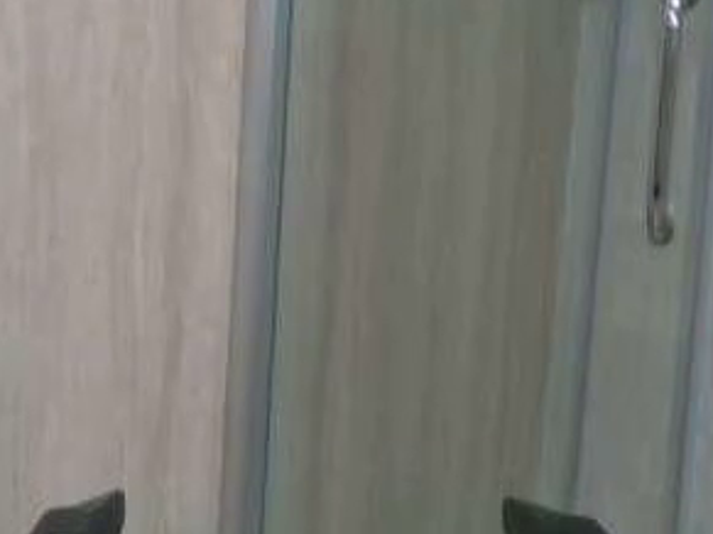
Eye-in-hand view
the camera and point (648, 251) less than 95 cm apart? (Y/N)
Y

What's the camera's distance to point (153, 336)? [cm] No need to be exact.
approximately 79 cm

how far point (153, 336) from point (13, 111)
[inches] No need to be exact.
approximately 9 in

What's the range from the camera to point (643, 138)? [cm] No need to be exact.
approximately 65 cm

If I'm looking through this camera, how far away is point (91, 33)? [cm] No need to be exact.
approximately 71 cm

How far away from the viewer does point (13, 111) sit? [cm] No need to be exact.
approximately 66 cm

